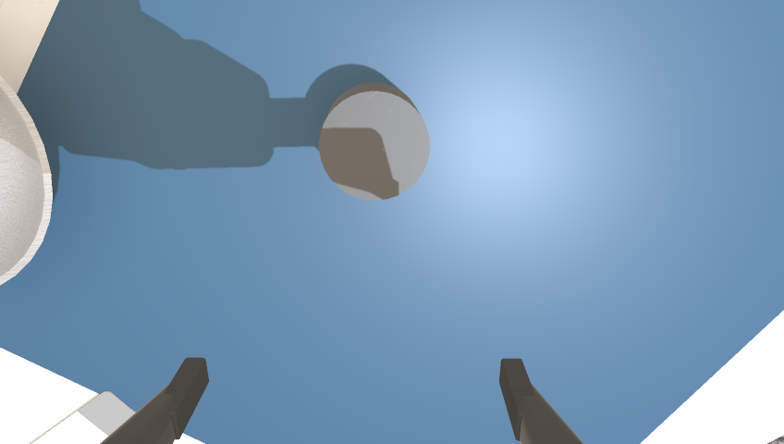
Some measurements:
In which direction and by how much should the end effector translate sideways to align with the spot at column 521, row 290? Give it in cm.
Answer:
Estimate: 7.3 centimeters right.
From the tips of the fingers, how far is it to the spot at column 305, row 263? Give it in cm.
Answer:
About 12.3 centimeters.
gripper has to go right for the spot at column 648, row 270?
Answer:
Yes.
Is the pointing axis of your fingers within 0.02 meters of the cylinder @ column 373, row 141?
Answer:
No.
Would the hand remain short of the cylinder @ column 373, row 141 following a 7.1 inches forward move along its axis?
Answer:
No.
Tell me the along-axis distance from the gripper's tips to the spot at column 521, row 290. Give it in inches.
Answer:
Around 4.7 inches forward.
